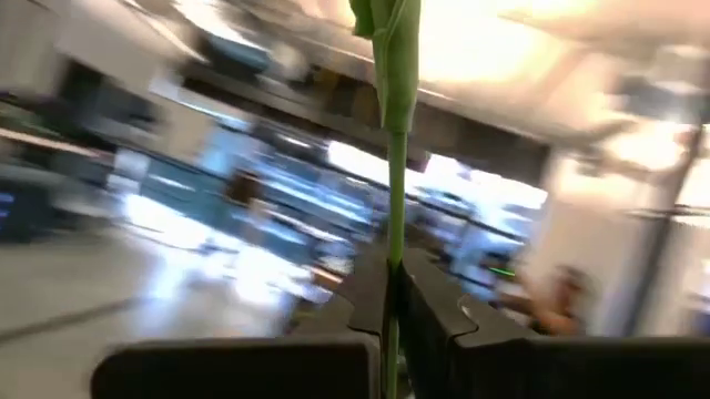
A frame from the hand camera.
**Question:** please estimate depth for the spot at (220, 205)
a) 7.54 m
b) 4.04 m
c) 14.06 m
d) 2.17 m
**Answer:** b)

**Question:** How far from the camera would you say the spot at (307, 212) is?
a) 10.13 m
b) 6.34 m
c) 3.97 m
d) 16.18 m
**Answer:** c)

**Question:** How far away does the spot at (19, 85) sit from the point where this was shot?
a) 6.40 m
b) 28.95 m
c) 3.01 m
d) 13.62 m
**Answer:** c)

**Question:** Please report the distance between the lens and the spot at (518, 121).
a) 0.78 m
b) 1.31 m
c) 3.66 m
d) 2.19 m
**Answer:** c)

**Question:** From this vantage point, how far off is the spot at (480, 181)?
a) 3.69 m
b) 2.61 m
c) 5.22 m
**Answer:** a)

**Question:** In three-dimensional space, how far apart are the spot at (480, 181) and the spot at (271, 201)?
a) 22.57 m
b) 10.49 m
c) 4.87 m
d) 2.26 m
**Answer:** d)

**Question:** Camera distance of the spot at (586, 200)?
a) 3.53 m
b) 34.72 m
c) 7.57 m
d) 16.21 m
**Answer:** a)

